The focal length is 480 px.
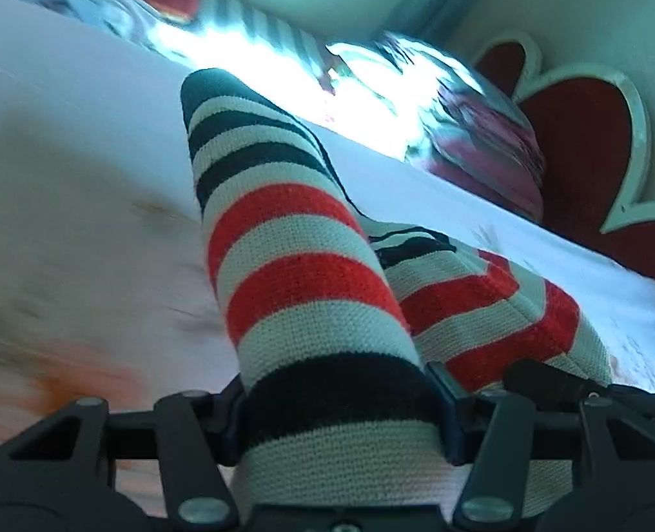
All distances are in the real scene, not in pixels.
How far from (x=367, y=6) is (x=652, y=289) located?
150.7 cm

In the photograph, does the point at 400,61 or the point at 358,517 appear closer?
the point at 358,517

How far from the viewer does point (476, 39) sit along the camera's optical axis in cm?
185.5

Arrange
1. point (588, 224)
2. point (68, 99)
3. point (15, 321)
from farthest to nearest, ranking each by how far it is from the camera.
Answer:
point (588, 224) → point (68, 99) → point (15, 321)

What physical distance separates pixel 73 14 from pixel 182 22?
0.666 metres

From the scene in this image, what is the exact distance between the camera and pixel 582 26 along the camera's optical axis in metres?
1.516

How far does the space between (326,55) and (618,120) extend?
1006mm

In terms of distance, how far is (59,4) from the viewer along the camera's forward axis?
552 mm

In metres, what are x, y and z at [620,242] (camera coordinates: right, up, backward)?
(0.849, 0.065, -1.209)

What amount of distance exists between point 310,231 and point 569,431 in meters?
0.082

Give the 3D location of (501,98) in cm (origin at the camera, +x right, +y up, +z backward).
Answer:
(51.0, 49.5, -129.2)

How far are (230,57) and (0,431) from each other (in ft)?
4.020

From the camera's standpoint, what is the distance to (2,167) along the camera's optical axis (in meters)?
0.255

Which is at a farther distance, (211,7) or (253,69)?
(211,7)

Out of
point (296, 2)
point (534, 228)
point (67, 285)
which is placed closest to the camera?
point (67, 285)

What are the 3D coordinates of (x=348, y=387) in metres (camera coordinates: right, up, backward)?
(0.005, -0.027, -0.104)

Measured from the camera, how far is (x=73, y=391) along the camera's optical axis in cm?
20.8

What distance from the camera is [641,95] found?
1286mm

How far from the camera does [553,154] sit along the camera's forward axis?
4.871 feet

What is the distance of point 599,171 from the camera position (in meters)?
1.317

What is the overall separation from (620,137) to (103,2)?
143.0 cm

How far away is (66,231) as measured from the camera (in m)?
0.261

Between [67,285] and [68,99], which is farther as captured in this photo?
[68,99]
